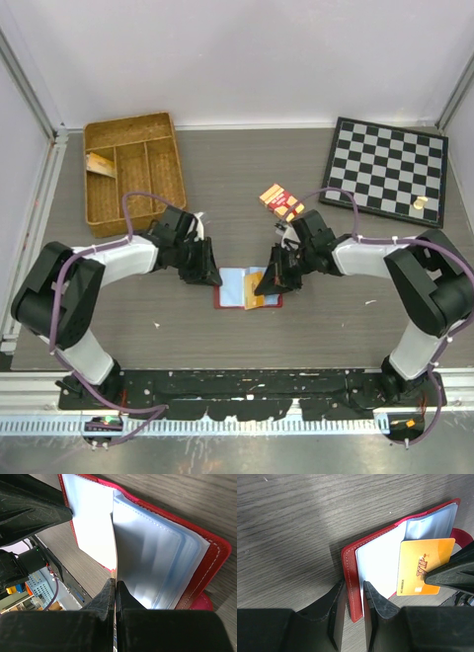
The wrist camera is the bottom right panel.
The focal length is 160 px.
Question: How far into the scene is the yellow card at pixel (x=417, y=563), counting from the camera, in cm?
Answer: about 17.7 centimetres

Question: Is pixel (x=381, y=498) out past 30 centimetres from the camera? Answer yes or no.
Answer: no

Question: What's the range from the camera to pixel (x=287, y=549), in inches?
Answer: about 4.2 inches

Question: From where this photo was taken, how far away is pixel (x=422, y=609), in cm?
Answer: about 3.3 centimetres

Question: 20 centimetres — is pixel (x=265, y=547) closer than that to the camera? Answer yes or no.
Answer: yes

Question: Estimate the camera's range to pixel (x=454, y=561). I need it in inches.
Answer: about 6.7 inches

